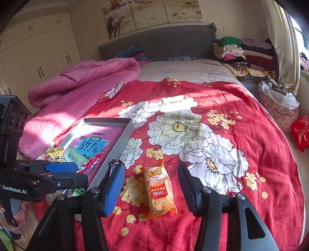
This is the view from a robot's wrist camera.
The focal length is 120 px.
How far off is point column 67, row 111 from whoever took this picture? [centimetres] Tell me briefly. Estimated at 46.6 cm.
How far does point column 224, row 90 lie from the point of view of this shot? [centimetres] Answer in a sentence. Point column 224, row 90 sits about 47.9 cm away.
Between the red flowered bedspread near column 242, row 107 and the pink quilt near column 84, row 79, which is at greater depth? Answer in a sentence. The pink quilt is farther.
